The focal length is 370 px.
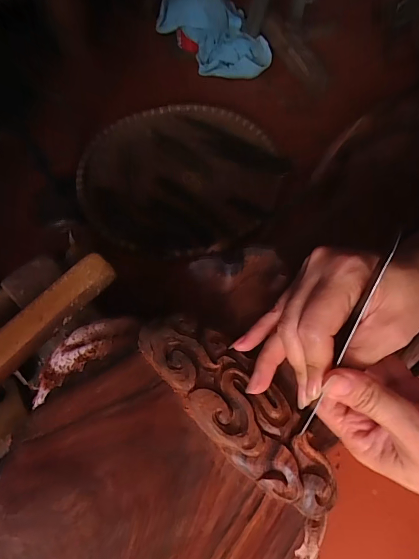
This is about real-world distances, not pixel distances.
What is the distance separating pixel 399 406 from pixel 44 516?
196mm

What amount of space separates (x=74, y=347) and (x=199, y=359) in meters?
0.159

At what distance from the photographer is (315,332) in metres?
0.197

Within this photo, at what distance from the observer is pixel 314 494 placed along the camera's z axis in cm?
22.3

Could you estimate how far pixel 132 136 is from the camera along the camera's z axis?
2.289 feet

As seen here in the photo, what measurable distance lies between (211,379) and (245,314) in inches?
2.47

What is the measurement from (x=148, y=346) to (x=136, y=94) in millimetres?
1060

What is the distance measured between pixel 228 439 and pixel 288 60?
797 millimetres

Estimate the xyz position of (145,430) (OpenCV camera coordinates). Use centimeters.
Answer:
(-3.8, 9.1, 22.4)

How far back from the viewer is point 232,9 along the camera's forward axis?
0.809 m

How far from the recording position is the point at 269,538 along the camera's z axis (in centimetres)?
22.0

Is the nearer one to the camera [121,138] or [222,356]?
[222,356]

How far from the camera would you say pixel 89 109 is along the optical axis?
3.886 ft

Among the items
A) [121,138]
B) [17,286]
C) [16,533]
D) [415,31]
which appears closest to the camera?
[16,533]

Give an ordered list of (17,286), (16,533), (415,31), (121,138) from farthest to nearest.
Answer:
(415,31), (121,138), (17,286), (16,533)

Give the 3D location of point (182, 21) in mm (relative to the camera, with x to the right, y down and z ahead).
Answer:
(-55, -517, 748)

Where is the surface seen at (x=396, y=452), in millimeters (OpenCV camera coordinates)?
(99, 91, 197)

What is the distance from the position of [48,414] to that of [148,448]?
0.063m

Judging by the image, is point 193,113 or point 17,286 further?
point 193,113

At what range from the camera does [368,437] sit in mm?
210

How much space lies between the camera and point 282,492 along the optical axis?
220mm

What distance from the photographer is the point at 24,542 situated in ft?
0.632

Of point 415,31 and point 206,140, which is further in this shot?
point 415,31
